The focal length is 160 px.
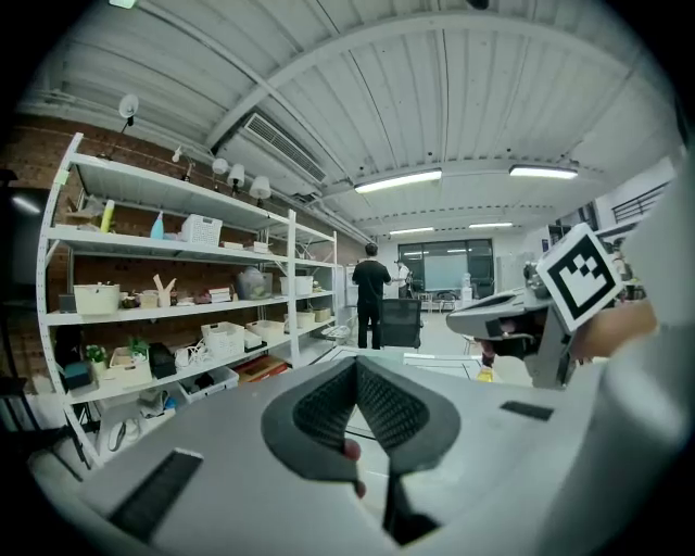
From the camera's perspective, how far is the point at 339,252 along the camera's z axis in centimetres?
414.3

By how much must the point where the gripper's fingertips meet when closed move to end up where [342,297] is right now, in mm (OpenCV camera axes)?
(-144, 310, 2894)

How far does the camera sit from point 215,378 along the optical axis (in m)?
1.16

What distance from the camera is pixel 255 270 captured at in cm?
140.3

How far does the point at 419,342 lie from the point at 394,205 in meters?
3.06

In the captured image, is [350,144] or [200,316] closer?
[200,316]

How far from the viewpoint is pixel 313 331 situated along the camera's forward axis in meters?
2.85

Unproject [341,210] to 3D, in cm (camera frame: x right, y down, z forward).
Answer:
(-20.6, -164.7, 382.8)

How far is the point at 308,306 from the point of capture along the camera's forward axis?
9.411 ft

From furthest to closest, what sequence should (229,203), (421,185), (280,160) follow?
(421,185)
(280,160)
(229,203)

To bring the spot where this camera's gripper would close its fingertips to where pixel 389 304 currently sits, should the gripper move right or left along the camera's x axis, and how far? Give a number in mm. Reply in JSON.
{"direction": "right", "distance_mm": 438}

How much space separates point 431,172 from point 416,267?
12.979 ft

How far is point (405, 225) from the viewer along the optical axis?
468.1 cm

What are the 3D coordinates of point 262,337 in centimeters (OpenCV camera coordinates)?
(-85.3, 58.3, 143.2)

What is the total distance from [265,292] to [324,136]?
76.25 inches

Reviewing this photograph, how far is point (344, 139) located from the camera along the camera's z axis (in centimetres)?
168.8

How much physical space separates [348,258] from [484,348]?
448.1cm

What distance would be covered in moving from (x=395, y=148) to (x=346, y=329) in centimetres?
262.3

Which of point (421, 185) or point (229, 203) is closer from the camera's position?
point (229, 203)

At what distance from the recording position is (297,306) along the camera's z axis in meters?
2.68

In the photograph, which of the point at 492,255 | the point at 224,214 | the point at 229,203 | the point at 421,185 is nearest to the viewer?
the point at 229,203

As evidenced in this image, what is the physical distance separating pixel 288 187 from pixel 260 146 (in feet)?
2.66

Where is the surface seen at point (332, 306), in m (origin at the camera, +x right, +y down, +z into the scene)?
(-0.289, 0.497, 2.724)

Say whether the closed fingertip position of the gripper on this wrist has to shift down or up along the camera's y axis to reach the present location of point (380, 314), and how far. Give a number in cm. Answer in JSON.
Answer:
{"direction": "down", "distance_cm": 38.3}

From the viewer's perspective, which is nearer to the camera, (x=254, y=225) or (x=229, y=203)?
(x=229, y=203)

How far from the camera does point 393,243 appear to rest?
5748 mm

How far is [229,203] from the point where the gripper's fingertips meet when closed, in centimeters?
155.2
